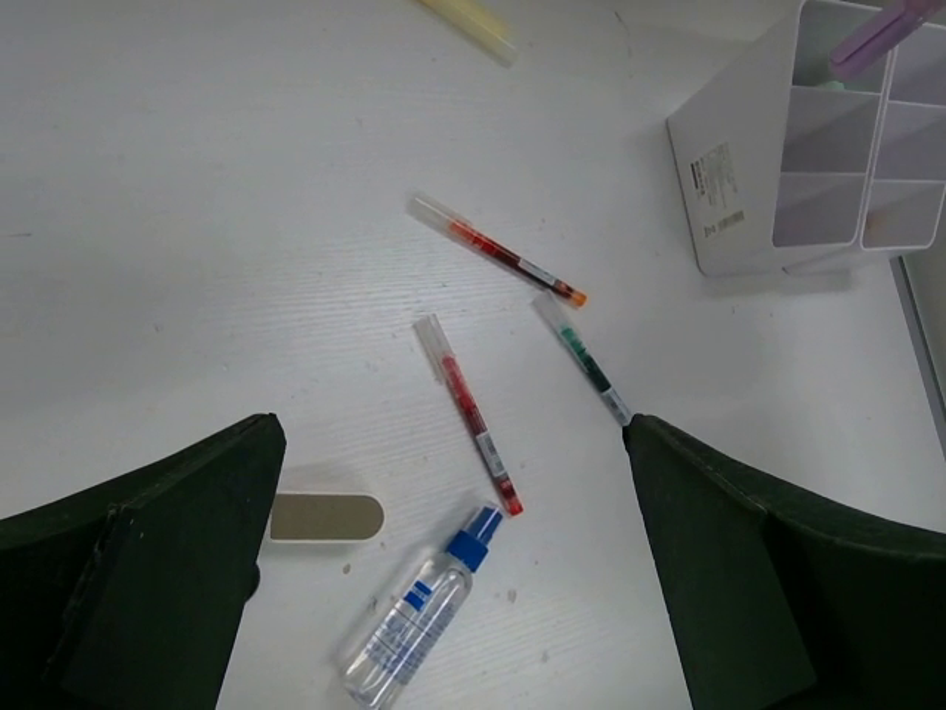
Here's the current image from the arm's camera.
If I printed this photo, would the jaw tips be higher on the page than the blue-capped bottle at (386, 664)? yes
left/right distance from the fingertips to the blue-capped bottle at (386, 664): left 0.043 m
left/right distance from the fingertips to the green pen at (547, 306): right 0.056 m
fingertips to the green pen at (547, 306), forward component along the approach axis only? 0.208 m
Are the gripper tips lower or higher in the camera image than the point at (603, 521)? higher
